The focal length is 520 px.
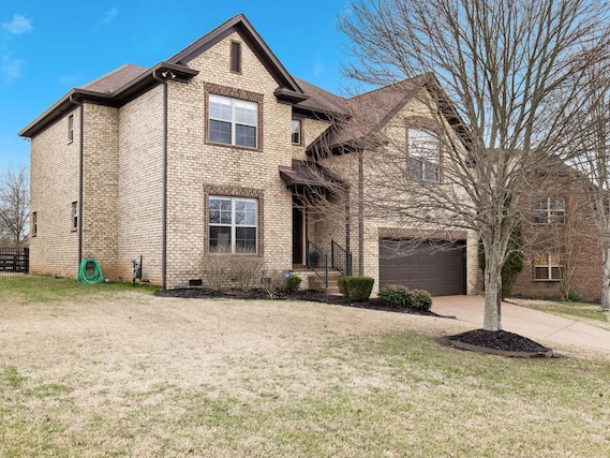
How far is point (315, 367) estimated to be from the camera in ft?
22.3

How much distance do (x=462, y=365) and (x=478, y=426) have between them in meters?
2.65

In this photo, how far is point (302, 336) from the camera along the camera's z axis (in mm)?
8939

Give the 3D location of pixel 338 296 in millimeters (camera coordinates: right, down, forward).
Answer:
(967, 1972, 15121)

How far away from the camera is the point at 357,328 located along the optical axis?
10.2 m

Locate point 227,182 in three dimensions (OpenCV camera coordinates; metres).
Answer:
(-2.34, -1.39, 15.58)

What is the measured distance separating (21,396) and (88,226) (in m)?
12.8

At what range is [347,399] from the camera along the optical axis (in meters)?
5.50

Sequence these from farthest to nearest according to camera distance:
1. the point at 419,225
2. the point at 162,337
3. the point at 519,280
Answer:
the point at 519,280 > the point at 419,225 > the point at 162,337

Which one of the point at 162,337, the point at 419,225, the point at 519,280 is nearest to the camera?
the point at 162,337

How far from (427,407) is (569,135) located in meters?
5.39

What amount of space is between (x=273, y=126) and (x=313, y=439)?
44.0ft

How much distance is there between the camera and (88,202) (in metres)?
16.9

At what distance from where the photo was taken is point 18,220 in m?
39.2

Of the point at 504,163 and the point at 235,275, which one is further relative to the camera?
the point at 235,275

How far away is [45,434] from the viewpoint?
4.12 meters

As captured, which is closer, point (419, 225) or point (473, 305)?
point (419, 225)

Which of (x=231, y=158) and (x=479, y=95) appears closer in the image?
(x=479, y=95)

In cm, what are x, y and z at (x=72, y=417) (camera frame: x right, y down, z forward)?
(-206, 167, 454)

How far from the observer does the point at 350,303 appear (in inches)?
560

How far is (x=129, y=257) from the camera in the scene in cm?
1665

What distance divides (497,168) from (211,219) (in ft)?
28.9

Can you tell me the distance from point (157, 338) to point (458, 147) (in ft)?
21.3
